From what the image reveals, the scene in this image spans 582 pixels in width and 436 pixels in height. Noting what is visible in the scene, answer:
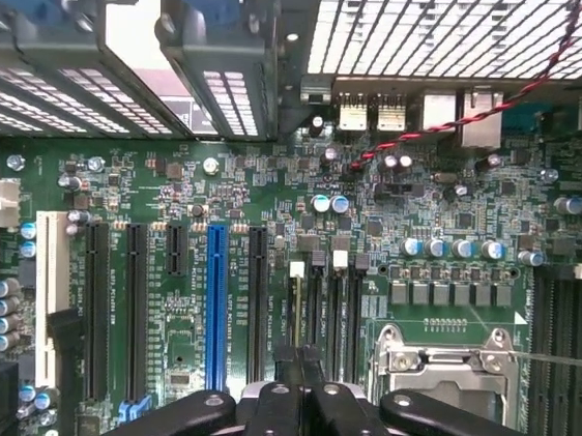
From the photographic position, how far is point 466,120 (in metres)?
0.15

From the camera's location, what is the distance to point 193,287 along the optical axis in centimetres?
20.6

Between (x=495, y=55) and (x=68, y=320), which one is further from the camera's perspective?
(x=68, y=320)

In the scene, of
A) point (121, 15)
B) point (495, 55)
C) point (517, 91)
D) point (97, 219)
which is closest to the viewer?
point (121, 15)

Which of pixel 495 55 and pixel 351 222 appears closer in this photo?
pixel 495 55

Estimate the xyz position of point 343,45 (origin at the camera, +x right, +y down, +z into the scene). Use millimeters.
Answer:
(18, -60, 144)

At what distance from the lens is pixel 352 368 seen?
0.21 meters

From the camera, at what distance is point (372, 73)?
0.17 m

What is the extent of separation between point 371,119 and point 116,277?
0.15 m

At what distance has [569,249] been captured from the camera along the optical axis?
0.20 metres

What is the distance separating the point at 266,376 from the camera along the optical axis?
0.673 ft

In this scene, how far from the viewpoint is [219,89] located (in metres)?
0.13

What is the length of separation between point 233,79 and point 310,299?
0.12 m

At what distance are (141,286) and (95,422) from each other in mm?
77

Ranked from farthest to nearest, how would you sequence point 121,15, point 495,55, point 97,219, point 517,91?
point 97,219, point 517,91, point 495,55, point 121,15

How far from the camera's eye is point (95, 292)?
197mm

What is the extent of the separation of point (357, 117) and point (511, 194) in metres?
0.09

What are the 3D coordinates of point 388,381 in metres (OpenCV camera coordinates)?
(0.049, 0.083, 0.204)

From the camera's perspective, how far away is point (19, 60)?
105 mm

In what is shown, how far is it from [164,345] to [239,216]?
0.253 feet

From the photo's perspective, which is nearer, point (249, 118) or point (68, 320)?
point (249, 118)

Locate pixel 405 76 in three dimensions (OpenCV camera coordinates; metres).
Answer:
(0.048, -0.059, 0.173)

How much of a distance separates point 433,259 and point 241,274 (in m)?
0.10
